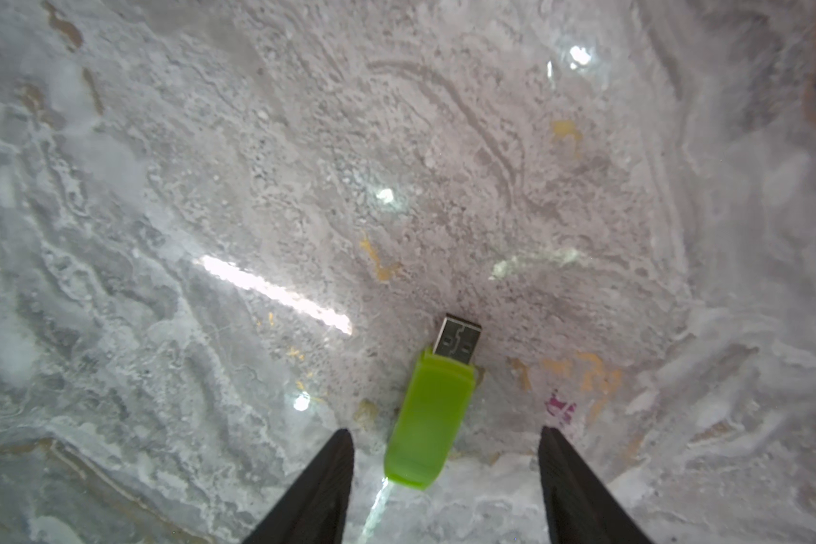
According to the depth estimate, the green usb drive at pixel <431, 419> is 3.9 inches from the camera.
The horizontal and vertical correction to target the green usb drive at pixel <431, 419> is 0.2 inches to the left and 0.2 inches up.
